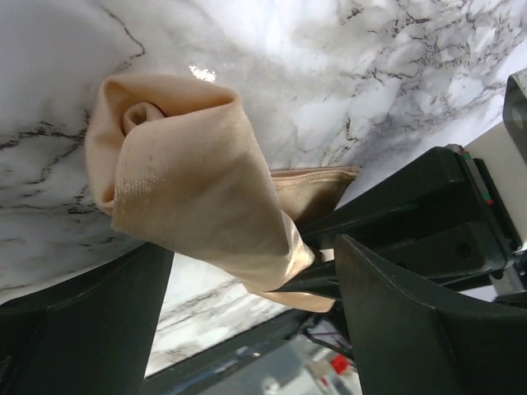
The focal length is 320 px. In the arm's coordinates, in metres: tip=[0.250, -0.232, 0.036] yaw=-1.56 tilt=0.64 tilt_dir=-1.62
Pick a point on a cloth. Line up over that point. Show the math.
Cloth: at (179, 176)
Going straight down, the gripper lands at: (224, 208)
Offset right in the picture ≈ -0.023 m
Offset up in the picture ≈ 0.063 m
Picture right, in the arm's axes = (cos(yaw), sin(yaw)) = (cos(-1.56), sin(-1.56)) = (0.011, -1.000)
Picture up, in the arm's axes = (-sin(yaw), cos(yaw)) = (1.000, 0.011)
Move = offset right × picture right + offset up × picture up = -0.023 × (0.011, -1.000) + 0.063 × (1.000, 0.011) = (0.063, 0.024) m
Target = tip + move = (0.250, -0.232) + (0.063, 0.024) = (0.313, -0.208) m
Length of the move = √(0.063² + 0.024²) = 0.067 m
Already lined up (within 0.02 m)? 0.067 ≥ 0.02, so no
